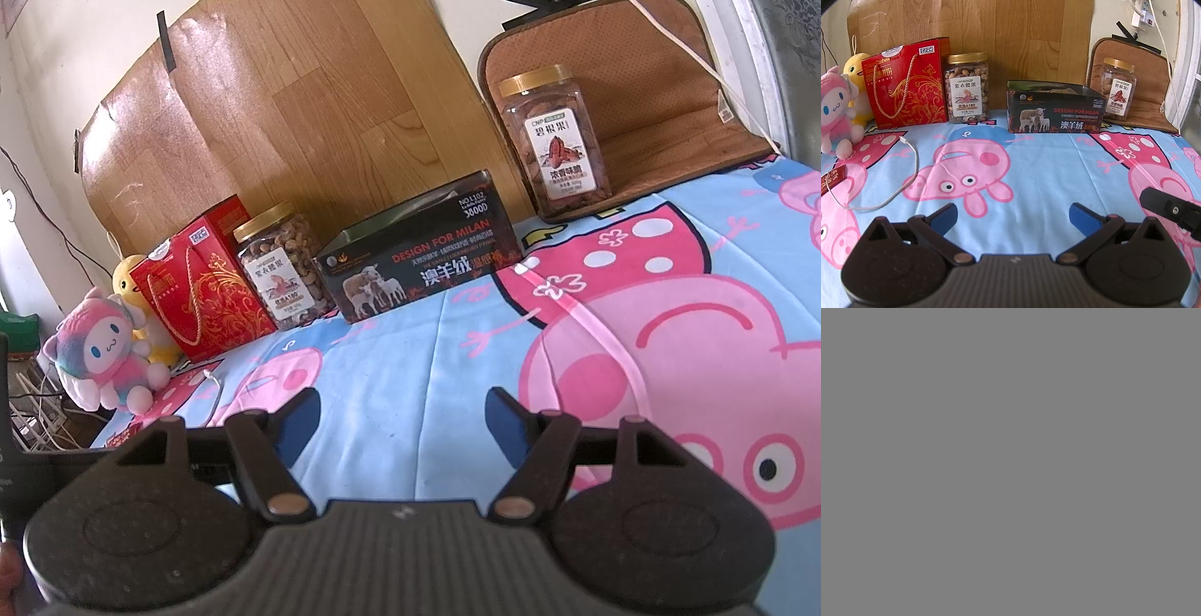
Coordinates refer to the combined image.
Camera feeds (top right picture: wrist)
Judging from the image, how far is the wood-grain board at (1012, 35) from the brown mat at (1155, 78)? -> 48.8 cm
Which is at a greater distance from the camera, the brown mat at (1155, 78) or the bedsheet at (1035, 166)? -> The brown mat
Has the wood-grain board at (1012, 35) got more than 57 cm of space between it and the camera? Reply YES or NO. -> NO
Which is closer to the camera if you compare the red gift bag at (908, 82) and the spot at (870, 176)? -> The spot at (870, 176)
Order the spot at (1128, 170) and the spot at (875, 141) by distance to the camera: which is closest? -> The spot at (1128, 170)
